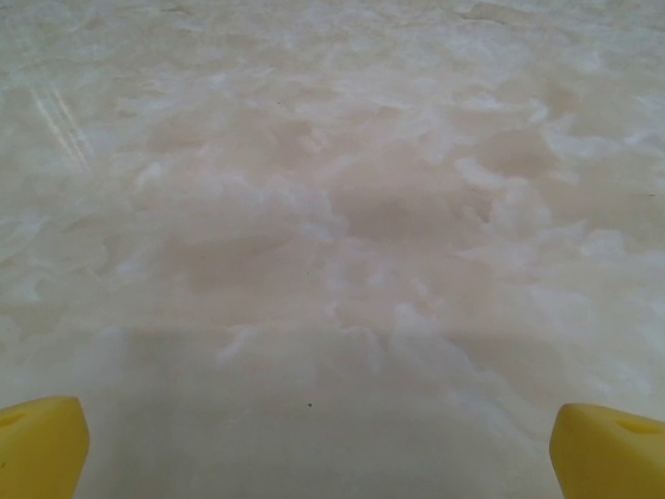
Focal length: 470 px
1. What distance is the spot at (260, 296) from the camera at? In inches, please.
About 7.2 inches.
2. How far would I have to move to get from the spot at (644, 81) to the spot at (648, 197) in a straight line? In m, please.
About 0.096 meters.
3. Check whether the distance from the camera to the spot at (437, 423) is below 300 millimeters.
Yes.
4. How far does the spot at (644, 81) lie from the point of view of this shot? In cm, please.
About 26.8 centimeters.
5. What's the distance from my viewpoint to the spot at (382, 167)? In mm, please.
About 227 millimeters.
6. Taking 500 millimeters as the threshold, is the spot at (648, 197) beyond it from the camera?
No.
